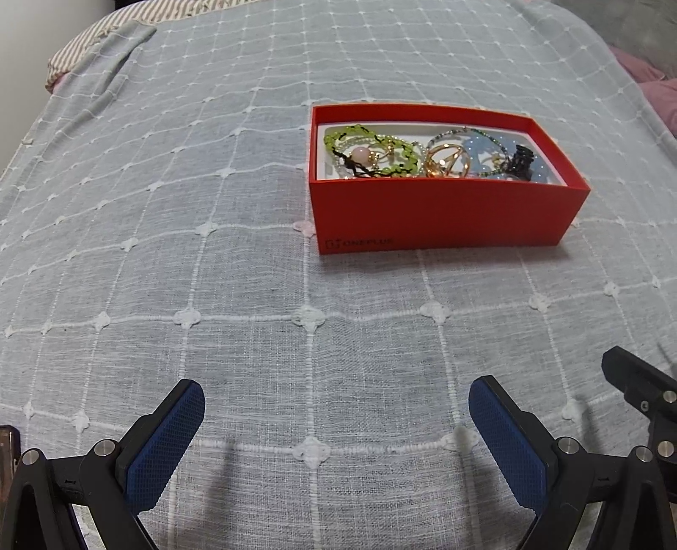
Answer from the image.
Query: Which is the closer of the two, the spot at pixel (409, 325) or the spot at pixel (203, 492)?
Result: The spot at pixel (203, 492)
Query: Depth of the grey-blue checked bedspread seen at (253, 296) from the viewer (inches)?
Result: 6.4 inches
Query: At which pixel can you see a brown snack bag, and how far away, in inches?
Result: I can't tell, because I don't see any brown snack bag.
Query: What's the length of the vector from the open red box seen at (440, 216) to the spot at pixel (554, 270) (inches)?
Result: 3.6 inches
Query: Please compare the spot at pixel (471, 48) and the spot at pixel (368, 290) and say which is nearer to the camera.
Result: The spot at pixel (368, 290)
